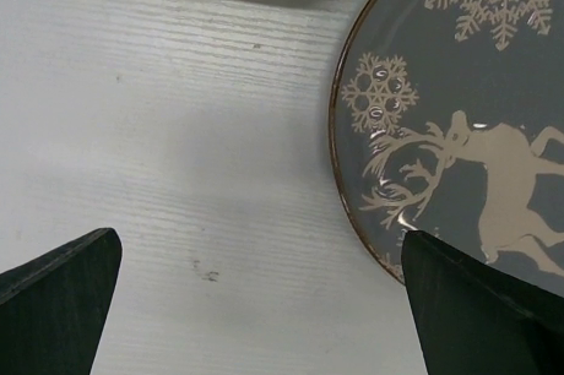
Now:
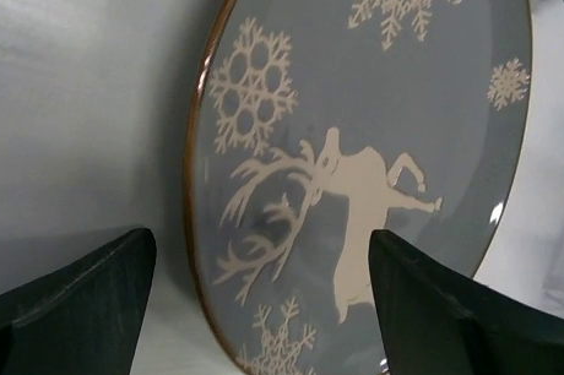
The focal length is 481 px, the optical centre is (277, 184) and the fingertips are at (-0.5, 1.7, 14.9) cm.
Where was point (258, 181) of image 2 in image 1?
[392, 150]
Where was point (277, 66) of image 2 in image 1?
[397, 77]
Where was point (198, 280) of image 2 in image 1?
[347, 204]
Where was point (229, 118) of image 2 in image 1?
[362, 111]
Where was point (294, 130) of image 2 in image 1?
[420, 116]
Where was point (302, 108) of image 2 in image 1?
[424, 100]
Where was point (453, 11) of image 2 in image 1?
out of view
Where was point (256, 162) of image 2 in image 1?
[389, 137]
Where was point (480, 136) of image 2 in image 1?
out of view
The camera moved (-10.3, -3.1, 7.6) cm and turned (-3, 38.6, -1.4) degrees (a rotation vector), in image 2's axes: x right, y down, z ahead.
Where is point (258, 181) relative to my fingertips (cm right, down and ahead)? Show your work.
Match in image 1: (392, 150)
Lens distortion: small
With the camera's turn undone = (392, 150) rotated by (3, -38.6, 1.4) degrees = (52, 119)
Disparity in x = 52 - 258 = -206 px
Pixels from centre = 52 - 277 = -225 px
Depth = (focal length × move right - pixels from centre × move ahead) / disparity = (481 × (-10.3) - (-225) × 7.6) / (-206) = (-4954.3 - (-1710)) / (-206) = -3244.3 / (-206) = 15.7 cm
Right of the camera = (x - centre x) × depth / focal length = (258 - 277) × 15.7 / 481 = -0.6 cm
Down from the camera = (y - centre y) × depth / focal length = (181 - 184) × 15.7 / 481 = -0.1 cm
From the fingertips = (right, down, depth) - fingertips = (-0.6, -0.1, 15.7) - (-0.5, 1.7, 14.9) = (-0.1, -1.8, 0.8) cm
Between the fingers? no
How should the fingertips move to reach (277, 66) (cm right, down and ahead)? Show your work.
Match in image 1: (397, 77)
Lens distortion: small
With the camera's turn undone = (397, 77) rotated by (3, -38.6, 1.4) degrees = (59, 40)
Disparity in x = 59 - 277 = -218 px
Pixels from centre = 59 - 277 = -218 px
Depth = (focal length × move right - pixels from centre × move ahead) / disparity = (481 × (-10.3) - (-218) × 7.6) / (-218) = (-4954.3 - (-1656.8)) / (-218) = -3297.5 / (-218) = 15.1 cm
Right of the camera = (x - centre x) × depth / focal length = (277 - 277) × 15.1 / 481 = 0.0 cm
Down from the camera = (y - centre y) × depth / focal length = (66 - 184) × 15.1 / 481 = -3.7 cm
From the fingertips = (right, down, depth) - fingertips = (0.0, -3.7, 15.1) - (-0.5, 1.7, 14.9) = (0.5, -5.4, 0.2) cm
Between the fingers? no
